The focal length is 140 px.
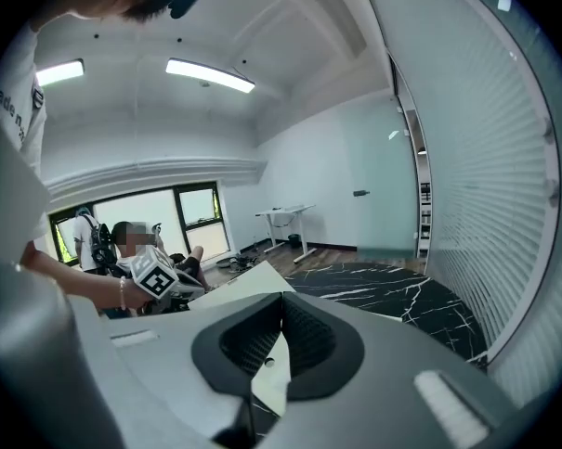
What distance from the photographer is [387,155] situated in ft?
4.822

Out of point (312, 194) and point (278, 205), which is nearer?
point (312, 194)

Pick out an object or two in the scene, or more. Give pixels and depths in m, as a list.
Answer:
- table (379, 287): 0.460 m

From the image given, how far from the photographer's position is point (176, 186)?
7.890 ft

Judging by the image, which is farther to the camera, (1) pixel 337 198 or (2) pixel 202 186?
(2) pixel 202 186

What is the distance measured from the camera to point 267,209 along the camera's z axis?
344.3 cm

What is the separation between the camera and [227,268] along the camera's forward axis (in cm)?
253.2

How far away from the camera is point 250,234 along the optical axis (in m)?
3.402

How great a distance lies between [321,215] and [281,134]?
185.2 cm

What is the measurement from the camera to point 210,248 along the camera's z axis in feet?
9.798

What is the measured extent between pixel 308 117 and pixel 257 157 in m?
1.568

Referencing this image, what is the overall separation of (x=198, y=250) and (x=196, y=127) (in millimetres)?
2481

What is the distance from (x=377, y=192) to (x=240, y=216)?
9.053 feet

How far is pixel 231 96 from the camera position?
2103 millimetres

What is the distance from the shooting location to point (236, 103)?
2.325 meters

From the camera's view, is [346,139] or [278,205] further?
[278,205]

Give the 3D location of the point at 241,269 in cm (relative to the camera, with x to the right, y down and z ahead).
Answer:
(-69.2, 77.9, 232.6)

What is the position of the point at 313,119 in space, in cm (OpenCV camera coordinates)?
(55.7, -183.4, 207.2)
